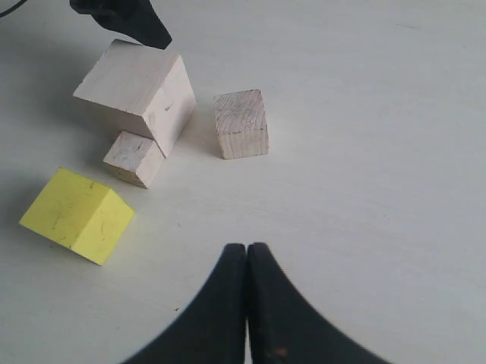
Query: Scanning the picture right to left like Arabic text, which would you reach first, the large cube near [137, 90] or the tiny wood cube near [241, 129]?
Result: the tiny wood cube
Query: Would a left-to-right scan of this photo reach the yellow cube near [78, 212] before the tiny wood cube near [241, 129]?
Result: yes
